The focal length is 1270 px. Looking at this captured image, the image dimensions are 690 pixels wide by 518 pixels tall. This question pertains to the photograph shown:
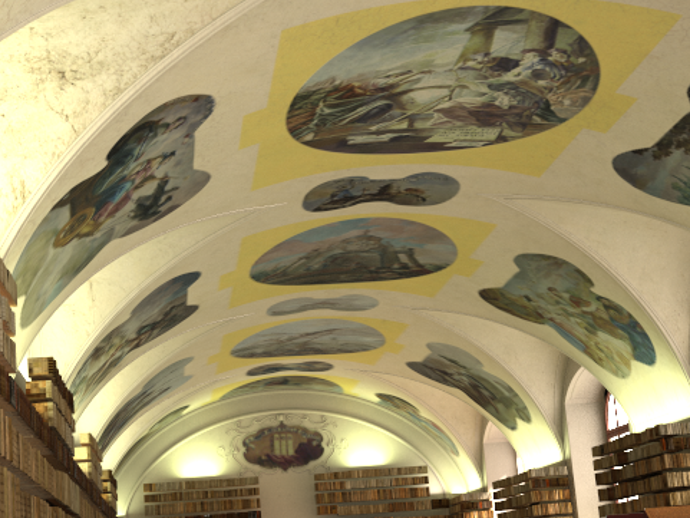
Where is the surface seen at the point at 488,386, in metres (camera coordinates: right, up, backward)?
(3.47, -3.11, -31.03)

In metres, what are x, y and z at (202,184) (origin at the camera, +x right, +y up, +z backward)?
(-1.89, 0.99, -16.85)

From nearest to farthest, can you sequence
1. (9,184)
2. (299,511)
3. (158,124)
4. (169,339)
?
(9,184) < (158,124) < (169,339) < (299,511)

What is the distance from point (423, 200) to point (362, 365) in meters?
14.4

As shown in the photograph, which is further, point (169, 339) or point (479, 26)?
point (169, 339)

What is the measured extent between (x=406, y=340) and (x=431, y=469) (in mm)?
9432

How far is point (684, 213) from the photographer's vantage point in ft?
59.7

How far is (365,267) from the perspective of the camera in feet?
80.2

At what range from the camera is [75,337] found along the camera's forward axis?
20249 millimetres

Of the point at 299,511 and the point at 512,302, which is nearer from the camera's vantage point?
the point at 512,302

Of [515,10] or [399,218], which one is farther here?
[399,218]

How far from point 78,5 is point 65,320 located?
31.4 feet

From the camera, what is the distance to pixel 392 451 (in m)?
38.6

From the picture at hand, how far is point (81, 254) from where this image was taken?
1578 cm

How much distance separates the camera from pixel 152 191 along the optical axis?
52.0 ft

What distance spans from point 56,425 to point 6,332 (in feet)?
14.8

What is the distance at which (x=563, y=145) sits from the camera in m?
17.6

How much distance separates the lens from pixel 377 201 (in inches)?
800

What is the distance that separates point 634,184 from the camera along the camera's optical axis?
18.1 meters

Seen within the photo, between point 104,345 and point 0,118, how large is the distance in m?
9.52

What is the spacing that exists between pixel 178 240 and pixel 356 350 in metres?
13.5

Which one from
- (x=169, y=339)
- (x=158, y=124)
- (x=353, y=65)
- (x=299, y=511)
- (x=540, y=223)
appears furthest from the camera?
(x=299, y=511)

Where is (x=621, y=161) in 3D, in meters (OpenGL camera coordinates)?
(3.73, 1.31, -17.58)
